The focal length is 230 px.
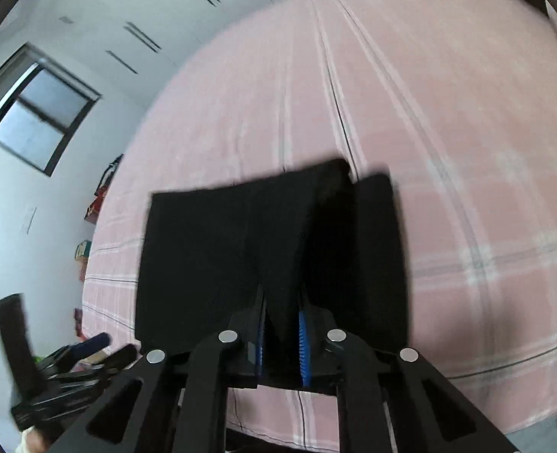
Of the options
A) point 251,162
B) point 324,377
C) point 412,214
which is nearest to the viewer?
point 324,377

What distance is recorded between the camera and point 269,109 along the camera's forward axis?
35.4 cm

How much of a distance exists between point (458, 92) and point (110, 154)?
2895 mm

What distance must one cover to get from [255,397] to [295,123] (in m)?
0.339

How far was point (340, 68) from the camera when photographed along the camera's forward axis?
1.025 ft

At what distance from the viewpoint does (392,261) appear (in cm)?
16.9

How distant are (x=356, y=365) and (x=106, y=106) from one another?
3149mm

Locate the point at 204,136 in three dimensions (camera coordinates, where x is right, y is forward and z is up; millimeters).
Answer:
(-149, 438, 183)

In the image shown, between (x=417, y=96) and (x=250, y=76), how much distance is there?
0.380 m

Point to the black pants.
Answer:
[220,258]

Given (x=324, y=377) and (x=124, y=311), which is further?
(x=124, y=311)

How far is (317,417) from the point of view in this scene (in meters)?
0.156

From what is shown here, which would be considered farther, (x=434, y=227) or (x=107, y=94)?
(x=107, y=94)

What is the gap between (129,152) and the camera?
2.605 feet

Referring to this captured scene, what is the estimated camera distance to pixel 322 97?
302mm

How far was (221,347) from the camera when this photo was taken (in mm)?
72

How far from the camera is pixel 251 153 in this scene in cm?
33.0

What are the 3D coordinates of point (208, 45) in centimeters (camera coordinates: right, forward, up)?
(-39.3, 98.2, 101.2)
